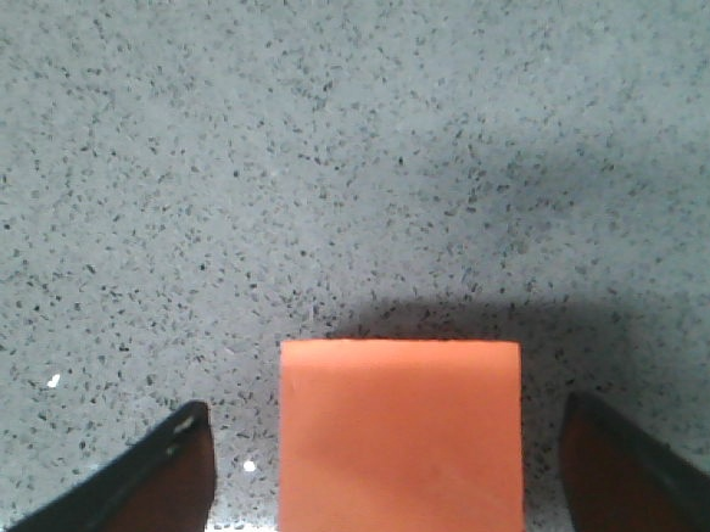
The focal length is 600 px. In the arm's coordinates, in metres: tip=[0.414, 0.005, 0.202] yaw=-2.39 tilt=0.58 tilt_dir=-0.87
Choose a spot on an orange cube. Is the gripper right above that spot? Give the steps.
Orange cube: at (401, 460)
Spot straight below the gripper: (397, 437)
Offset right in the picture ~ 0.001 m
Offset up in the picture ~ -0.005 m
Picture right, in the arm's axes = (cos(yaw), sin(yaw)) = (cos(-2.39), sin(-2.39)) = (-0.731, -0.683)
Picture up, in the arm's axes = (-sin(yaw), cos(yaw)) = (0.683, -0.731)
Move = offset right * picture right + offset up * picture up = 0.001 * (-0.731, -0.683) + (-0.005) * (0.683, -0.731) = (-0.004, 0.003) m
New position = tip + move = (0.414, 0.005) + (-0.004, 0.003) = (0.410, 0.008) m
Distance to move = sqrt((-0.004)**2 + 0.003**2) = 0.005 m
Lined up (within 0.02 m)? 0.005 < 0.02, so yes
